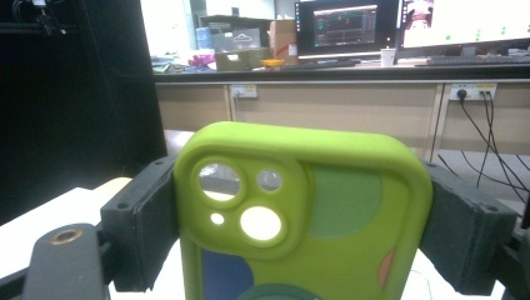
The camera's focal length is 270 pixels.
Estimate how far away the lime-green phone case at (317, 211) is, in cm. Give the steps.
True span ≈ 7.3 cm
Edges: (178, 211), (428, 211)
Span in the image = 428 - 178 = 250 px
Distance from the camera = focal length × true span / span in the image = 270 × 7.3 / 250 = 7.9 cm
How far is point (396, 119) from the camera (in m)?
1.45
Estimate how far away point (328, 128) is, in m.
1.62
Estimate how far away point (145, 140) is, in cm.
149.3
